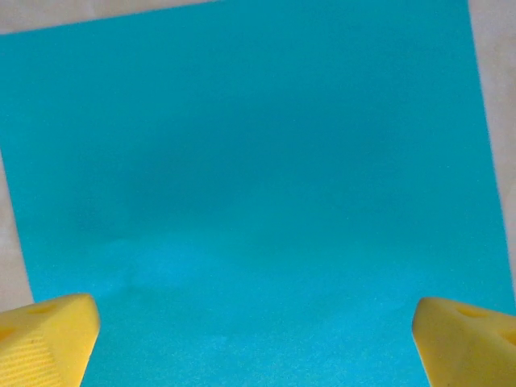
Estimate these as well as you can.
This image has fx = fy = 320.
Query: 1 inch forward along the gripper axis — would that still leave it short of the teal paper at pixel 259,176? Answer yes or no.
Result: yes
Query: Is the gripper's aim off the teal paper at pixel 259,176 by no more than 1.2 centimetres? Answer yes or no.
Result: no
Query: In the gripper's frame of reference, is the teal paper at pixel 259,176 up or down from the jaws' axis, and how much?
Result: up: 2.2 centimetres
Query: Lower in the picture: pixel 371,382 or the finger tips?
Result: pixel 371,382
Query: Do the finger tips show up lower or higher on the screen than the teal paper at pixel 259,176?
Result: lower
